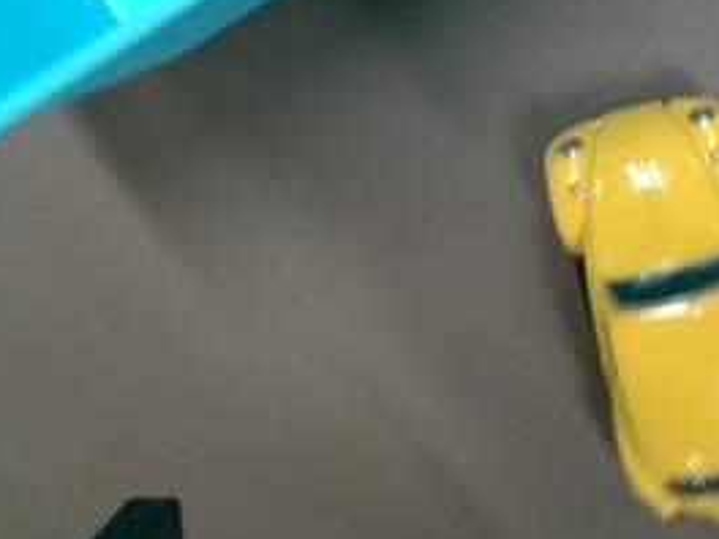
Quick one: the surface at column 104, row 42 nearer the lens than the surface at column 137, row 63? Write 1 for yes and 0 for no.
1
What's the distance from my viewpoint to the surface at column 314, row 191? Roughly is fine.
~27 cm
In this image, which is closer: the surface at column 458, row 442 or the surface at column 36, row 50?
the surface at column 36, row 50
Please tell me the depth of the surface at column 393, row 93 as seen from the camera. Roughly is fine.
~26 cm
